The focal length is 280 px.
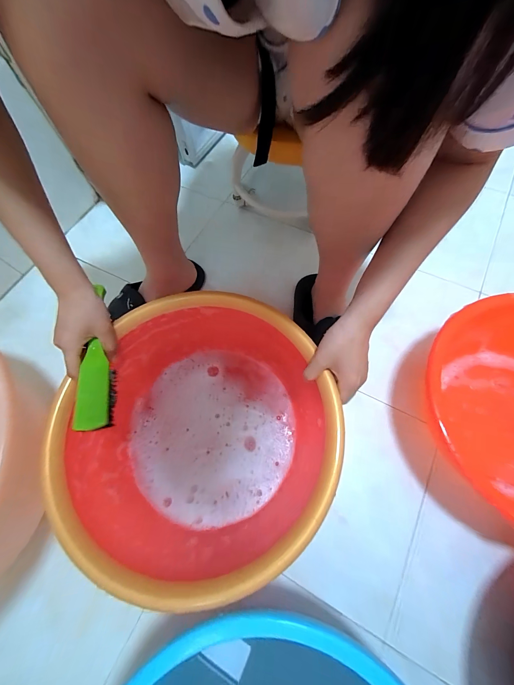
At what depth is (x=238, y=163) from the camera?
59.8 cm

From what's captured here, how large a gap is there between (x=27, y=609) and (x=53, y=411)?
27.8cm

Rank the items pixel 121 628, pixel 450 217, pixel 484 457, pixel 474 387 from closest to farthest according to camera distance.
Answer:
pixel 450 217, pixel 121 628, pixel 484 457, pixel 474 387

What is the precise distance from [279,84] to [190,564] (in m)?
0.640

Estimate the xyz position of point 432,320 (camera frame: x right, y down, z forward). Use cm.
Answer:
(39.1, -5.0, 61.8)

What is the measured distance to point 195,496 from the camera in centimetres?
42.4

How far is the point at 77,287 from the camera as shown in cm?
36.3

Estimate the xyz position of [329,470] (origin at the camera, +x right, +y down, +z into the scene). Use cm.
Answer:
(8.6, 15.3, 32.9)

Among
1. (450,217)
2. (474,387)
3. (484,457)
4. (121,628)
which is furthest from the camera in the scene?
(474,387)

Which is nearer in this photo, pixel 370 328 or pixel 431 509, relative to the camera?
pixel 370 328

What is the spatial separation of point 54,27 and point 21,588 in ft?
2.054

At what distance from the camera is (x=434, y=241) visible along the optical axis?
0.314 meters

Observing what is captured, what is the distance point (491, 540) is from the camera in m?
0.390

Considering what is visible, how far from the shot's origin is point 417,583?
38.5 centimetres

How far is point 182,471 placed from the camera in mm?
439

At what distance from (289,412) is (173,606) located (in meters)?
0.278

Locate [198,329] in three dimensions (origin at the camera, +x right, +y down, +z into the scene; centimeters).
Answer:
(-10.1, -2.2, 48.0)

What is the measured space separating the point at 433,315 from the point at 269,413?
1.446 feet

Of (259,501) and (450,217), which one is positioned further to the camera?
(259,501)

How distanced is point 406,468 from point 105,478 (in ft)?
1.502

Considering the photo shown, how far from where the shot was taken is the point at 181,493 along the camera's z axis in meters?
0.427

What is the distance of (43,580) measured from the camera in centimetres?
39.8
